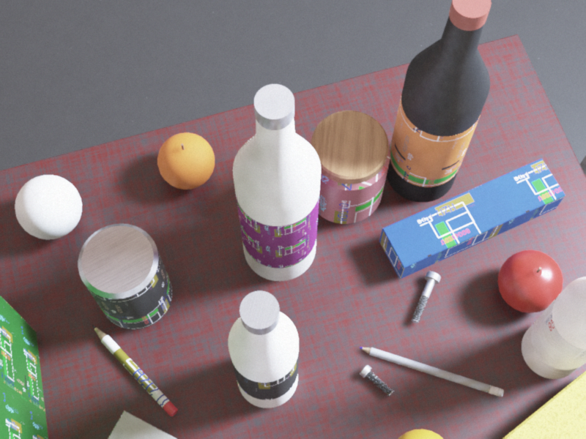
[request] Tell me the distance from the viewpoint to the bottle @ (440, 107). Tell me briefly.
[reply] 777mm, roughly.
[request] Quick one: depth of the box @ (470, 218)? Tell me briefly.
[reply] About 907mm.
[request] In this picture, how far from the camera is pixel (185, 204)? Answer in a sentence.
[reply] It's roughly 953mm from the lens.
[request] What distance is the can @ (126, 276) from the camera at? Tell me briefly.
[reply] Looks like 805mm.
